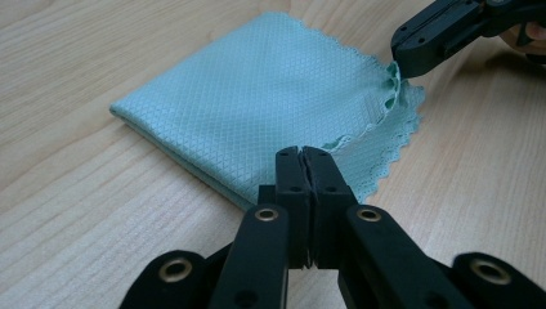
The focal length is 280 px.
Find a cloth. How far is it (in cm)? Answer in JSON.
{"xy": [277, 89], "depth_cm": 16.3}
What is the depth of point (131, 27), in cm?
18.3
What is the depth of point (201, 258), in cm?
6.1
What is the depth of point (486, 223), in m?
0.139
